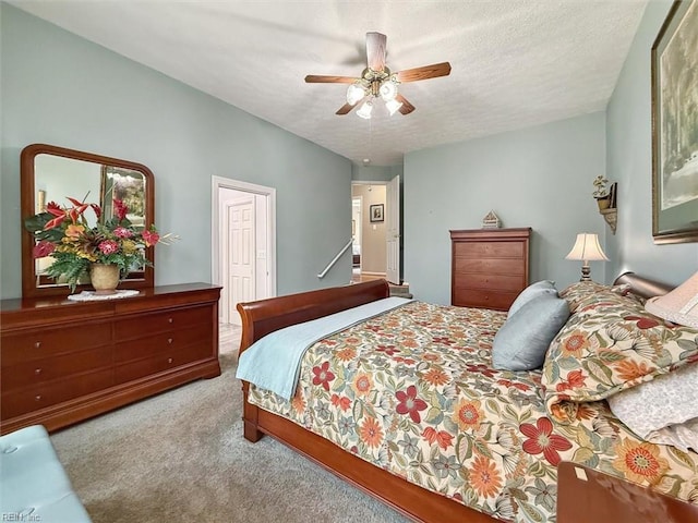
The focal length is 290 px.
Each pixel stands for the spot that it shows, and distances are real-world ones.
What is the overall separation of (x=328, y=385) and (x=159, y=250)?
2.30 m

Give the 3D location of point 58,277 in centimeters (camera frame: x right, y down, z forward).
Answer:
(-209, 11, 209)

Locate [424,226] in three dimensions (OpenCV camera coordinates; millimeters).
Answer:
(1212, -567, 4645)

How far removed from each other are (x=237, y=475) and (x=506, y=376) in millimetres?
1407

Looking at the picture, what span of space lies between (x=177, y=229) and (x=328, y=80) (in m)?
2.00

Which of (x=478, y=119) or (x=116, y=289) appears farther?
(x=478, y=119)

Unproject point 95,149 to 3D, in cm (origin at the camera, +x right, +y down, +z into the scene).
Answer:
(-206, -91, 236)

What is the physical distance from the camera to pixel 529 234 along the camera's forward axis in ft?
11.4

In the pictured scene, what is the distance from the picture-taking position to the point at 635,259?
216cm

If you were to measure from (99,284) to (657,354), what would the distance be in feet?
9.57

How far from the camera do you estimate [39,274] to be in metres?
2.07

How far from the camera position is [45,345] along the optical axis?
177 cm

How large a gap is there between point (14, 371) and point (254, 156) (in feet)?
9.27

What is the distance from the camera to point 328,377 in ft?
4.53

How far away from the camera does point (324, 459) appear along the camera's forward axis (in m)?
1.43

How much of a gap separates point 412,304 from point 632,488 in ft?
6.28

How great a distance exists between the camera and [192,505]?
52.2 inches

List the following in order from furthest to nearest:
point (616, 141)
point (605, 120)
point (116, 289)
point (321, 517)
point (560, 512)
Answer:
1. point (605, 120)
2. point (616, 141)
3. point (116, 289)
4. point (321, 517)
5. point (560, 512)

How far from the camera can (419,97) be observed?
3.04 m

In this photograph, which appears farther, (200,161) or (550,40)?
(200,161)

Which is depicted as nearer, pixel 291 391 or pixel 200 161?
pixel 291 391

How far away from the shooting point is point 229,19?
2.03m

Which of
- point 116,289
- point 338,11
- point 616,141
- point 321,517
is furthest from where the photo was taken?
point 616,141
